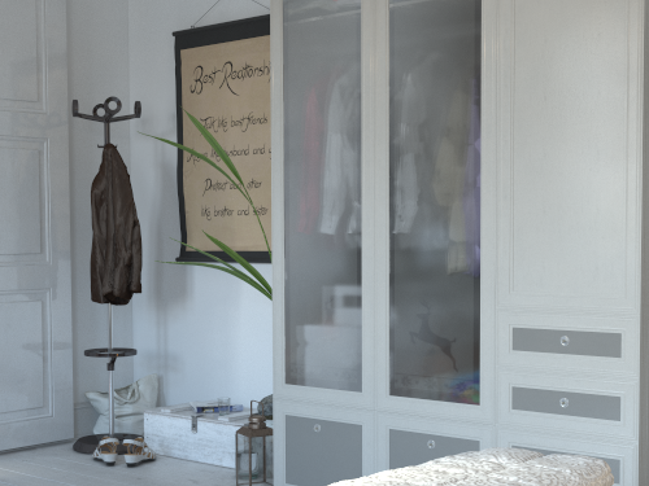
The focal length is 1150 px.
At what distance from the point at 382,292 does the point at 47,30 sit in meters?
2.37

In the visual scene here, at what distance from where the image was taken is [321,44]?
23.4ft

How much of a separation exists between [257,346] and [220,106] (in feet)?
3.80

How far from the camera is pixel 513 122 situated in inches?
147

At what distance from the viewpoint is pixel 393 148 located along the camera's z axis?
6.66 metres

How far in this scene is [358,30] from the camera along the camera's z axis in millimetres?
7178

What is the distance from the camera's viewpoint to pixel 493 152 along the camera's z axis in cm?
377

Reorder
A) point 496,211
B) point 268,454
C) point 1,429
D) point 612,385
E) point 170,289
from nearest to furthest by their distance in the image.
point 612,385, point 496,211, point 268,454, point 1,429, point 170,289

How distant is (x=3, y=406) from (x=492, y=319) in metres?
2.54

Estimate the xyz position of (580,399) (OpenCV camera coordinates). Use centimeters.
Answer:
(78, 48, 360)

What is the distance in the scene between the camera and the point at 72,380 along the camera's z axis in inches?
218

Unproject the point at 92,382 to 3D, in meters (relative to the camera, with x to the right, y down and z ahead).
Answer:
(-1.18, 0.71, 5.75)

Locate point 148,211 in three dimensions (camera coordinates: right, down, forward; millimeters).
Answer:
(-903, -161, 5874)

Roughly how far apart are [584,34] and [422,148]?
3.09m

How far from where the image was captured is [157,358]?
585 cm

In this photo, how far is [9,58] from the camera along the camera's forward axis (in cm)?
526

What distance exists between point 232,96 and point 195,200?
0.55 metres

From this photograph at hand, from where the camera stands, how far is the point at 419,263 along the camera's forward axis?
6.82 meters

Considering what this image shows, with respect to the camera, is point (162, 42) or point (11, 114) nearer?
point (11, 114)

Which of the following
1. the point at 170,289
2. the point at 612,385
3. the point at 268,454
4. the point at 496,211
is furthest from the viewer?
the point at 170,289

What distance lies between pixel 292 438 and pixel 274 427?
0.09 m

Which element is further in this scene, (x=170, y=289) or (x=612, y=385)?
(x=170, y=289)

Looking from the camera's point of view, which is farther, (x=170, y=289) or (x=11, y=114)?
(x=170, y=289)
